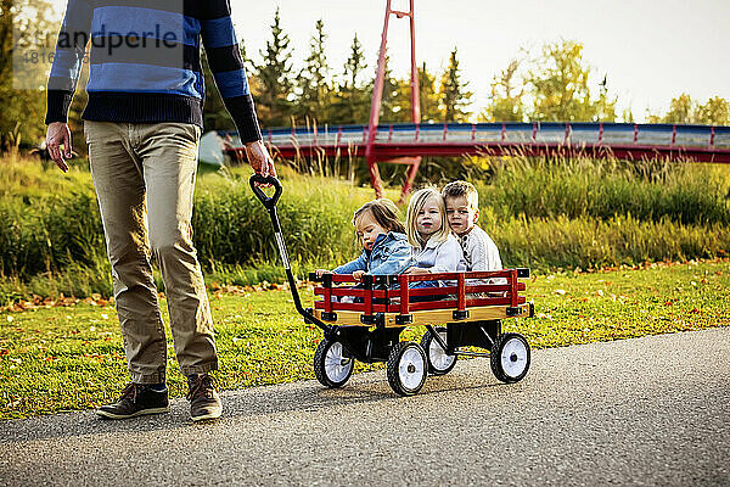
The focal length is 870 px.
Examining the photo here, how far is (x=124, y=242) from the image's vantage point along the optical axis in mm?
3883

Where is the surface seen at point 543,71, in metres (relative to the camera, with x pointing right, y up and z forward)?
(9.22, 8.90, 44.91)

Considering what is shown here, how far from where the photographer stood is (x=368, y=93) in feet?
190

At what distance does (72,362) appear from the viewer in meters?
5.39

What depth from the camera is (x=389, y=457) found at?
320 centimetres

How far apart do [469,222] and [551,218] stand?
8.92 m

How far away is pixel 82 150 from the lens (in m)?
37.2

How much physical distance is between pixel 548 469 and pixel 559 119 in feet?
137

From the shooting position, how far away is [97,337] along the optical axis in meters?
6.61

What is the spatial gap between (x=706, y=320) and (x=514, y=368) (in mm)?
2981

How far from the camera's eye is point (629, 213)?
1373 cm

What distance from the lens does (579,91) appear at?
44375 mm

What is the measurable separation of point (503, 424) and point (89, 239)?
27.6ft

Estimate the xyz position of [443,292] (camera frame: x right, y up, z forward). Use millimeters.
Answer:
(403, -253, 4461)

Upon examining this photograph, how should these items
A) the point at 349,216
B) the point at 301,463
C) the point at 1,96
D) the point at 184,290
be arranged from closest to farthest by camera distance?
the point at 301,463, the point at 184,290, the point at 349,216, the point at 1,96

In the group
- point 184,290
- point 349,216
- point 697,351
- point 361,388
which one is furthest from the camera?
point 349,216

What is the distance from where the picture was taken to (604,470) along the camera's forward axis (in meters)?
3.00

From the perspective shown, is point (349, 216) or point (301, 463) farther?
point (349, 216)

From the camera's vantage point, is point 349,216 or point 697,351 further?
point 349,216

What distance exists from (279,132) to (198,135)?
39.7m

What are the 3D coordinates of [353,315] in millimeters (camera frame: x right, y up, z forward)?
(-57, -358, 4293)

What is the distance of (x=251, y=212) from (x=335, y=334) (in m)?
7.20

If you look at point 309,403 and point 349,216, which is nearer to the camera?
point 309,403
